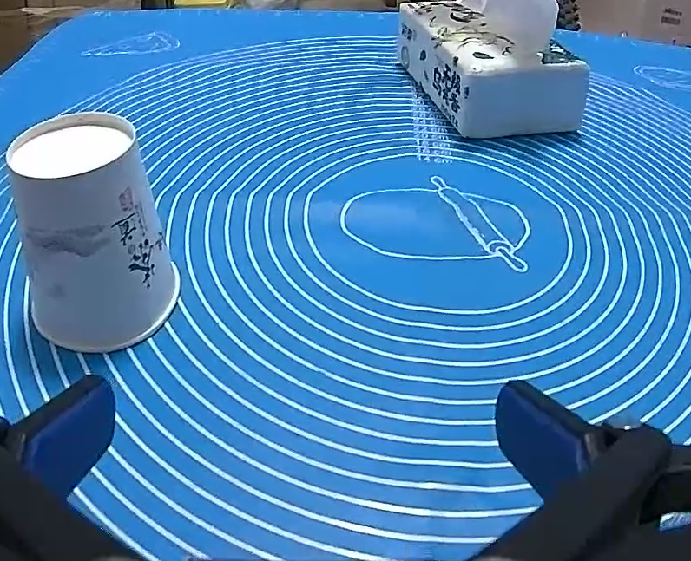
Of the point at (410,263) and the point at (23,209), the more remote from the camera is the point at (410,263).
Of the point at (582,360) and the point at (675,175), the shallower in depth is the point at (582,360).
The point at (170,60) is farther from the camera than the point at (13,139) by 10.1 cm.
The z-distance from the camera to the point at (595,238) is 32.0 cm.
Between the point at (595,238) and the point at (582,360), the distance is 9.1 cm.
